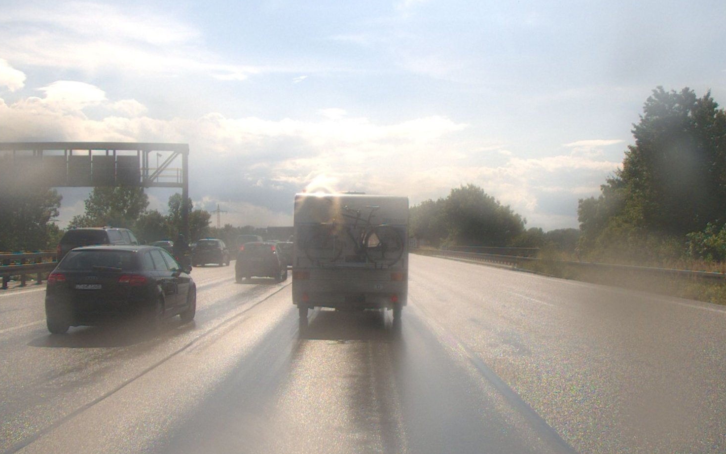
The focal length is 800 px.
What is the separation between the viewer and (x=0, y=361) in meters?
9.95

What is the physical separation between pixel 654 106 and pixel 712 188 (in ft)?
15.6

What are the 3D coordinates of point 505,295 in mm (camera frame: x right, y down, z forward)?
(4222, 1953, 23582)

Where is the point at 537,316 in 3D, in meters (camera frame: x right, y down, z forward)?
(3.71, 1.81, 16.90)

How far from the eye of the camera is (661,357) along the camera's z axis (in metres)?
10.7

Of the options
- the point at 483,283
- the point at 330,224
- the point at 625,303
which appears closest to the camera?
the point at 330,224

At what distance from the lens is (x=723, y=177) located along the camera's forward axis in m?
37.1

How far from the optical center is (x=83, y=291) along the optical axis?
11.9m

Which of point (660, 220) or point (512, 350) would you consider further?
point (660, 220)

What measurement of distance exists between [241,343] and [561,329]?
578 centimetres

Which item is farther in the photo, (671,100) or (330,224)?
(671,100)

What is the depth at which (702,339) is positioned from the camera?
12900mm

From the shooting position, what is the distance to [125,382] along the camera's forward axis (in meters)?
8.59

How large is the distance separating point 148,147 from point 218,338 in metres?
45.8

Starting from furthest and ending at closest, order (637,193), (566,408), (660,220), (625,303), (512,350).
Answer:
1. (637,193)
2. (660,220)
3. (625,303)
4. (512,350)
5. (566,408)

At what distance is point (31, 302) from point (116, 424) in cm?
1429

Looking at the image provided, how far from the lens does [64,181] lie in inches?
2234

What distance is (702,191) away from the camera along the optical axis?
35517 millimetres

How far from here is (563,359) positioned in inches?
420

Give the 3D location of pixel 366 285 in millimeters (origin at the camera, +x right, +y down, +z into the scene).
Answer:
(62, 1004, 14381)

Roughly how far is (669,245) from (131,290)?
2761 cm

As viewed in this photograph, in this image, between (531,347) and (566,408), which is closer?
(566,408)

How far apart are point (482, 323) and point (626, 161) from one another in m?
34.0
